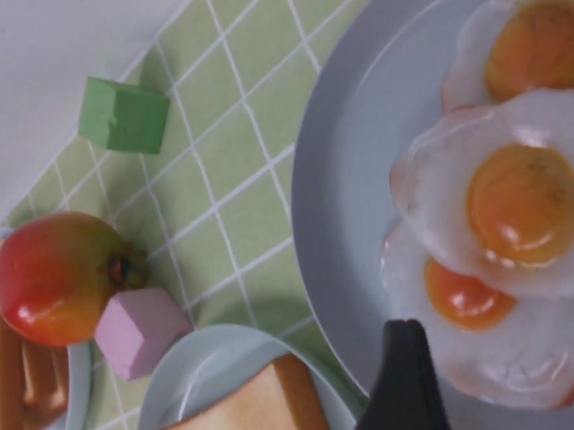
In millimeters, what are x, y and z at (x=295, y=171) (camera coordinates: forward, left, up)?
(260, -4, 20)

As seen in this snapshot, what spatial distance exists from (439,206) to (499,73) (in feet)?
0.17

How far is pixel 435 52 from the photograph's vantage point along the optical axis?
9.14 inches

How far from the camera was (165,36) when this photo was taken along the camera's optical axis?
358 mm

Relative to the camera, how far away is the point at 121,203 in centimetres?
39.2

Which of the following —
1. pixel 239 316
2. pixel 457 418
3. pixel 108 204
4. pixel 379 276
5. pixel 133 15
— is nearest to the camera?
pixel 457 418

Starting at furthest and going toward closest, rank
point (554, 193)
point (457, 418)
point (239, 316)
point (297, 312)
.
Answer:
point (239, 316), point (297, 312), point (457, 418), point (554, 193)

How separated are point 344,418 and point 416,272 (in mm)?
81

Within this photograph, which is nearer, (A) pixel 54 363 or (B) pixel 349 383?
(B) pixel 349 383

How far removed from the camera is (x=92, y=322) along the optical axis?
13.43 inches

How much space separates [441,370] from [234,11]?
0.21 m

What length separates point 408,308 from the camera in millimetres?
237

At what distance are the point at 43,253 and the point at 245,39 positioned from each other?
0.16m

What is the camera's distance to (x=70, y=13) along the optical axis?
1.091 feet

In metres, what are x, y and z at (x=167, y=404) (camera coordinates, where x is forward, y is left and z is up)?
(0.344, 0.070, -0.112)

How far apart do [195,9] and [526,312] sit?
0.25 metres

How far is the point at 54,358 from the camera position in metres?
0.41

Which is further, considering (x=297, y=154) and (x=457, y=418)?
(x=297, y=154)

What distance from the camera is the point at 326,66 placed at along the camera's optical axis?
248mm

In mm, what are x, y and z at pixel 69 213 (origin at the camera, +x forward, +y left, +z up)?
(359, 131, 1)

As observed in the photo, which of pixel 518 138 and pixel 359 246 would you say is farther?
pixel 359 246

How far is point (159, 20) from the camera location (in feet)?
1.17

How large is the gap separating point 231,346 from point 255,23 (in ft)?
0.56
